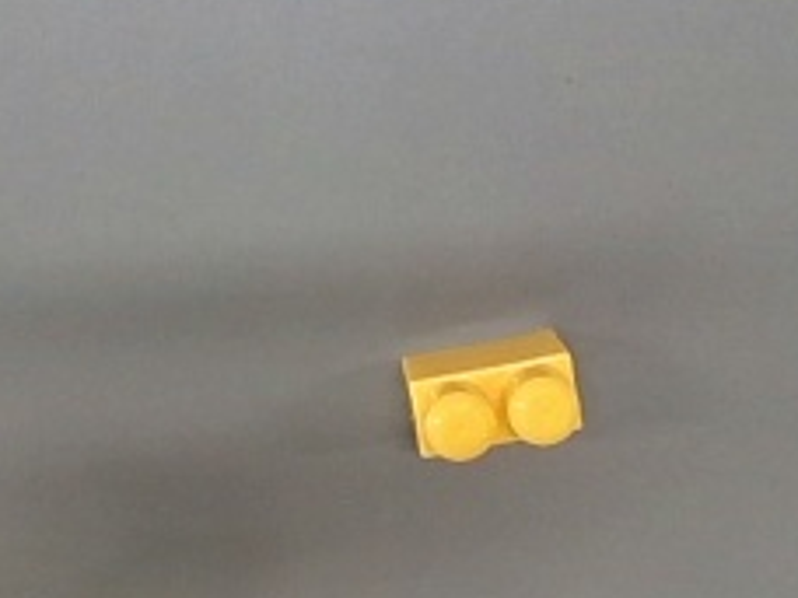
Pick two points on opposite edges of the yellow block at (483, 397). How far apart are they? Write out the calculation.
True size ≈ 6.2 cm
Opposite edges: (411, 410), (577, 382)
Size in the image = sqrt((577 - 411)^2 + (410 - 382)^2) = 168 px
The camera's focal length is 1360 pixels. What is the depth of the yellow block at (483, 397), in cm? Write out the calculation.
Distance from the camera = focal length * true size / size in the image = 1360 * 6.2 / 168 = 50.2 cm
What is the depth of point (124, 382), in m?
0.553
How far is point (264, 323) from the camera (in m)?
0.548
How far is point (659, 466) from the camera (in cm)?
55.7
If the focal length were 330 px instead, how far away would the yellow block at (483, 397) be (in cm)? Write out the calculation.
Distance from the camera = focal length * true size / size in the image = 330 * 6.2 / 168 = 12.2 cm
